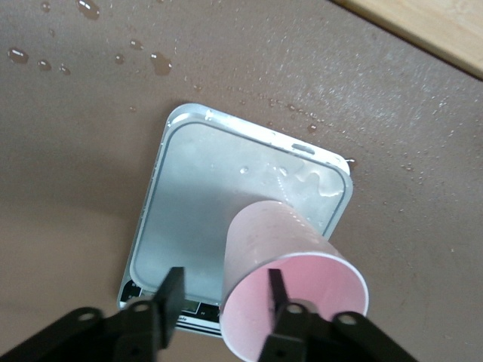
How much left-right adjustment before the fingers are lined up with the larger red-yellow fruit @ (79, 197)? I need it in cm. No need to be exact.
not found
